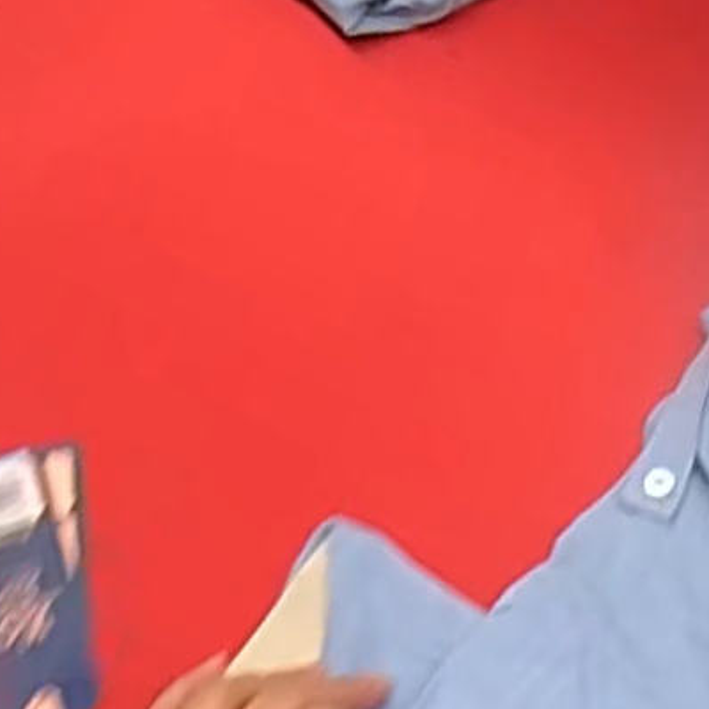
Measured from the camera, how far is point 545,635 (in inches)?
16.94

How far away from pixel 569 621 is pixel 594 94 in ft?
1.009

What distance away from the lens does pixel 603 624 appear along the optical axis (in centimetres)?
43.2

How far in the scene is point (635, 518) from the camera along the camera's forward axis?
461 mm

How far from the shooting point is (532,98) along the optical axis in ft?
2.048

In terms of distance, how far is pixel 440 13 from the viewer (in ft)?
2.128

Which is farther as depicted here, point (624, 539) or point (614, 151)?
point (614, 151)

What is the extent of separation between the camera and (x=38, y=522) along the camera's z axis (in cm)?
49.6

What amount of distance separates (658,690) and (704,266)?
21.8 centimetres

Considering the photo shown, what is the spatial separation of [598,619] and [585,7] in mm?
368

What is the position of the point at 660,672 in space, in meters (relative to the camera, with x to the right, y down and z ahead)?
(0.110, 0.114, 0.418)

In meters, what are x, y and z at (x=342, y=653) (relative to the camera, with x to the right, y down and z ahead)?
(-0.004, 0.109, 0.439)

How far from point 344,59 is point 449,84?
0.057m

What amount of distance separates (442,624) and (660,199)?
25.8cm

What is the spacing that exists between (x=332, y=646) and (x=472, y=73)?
0.330 metres

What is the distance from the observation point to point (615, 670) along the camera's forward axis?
1.378 ft

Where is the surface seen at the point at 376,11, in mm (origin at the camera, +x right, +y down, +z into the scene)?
(12, -185, 639)

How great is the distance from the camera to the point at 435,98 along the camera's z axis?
0.623m

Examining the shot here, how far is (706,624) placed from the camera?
0.428m
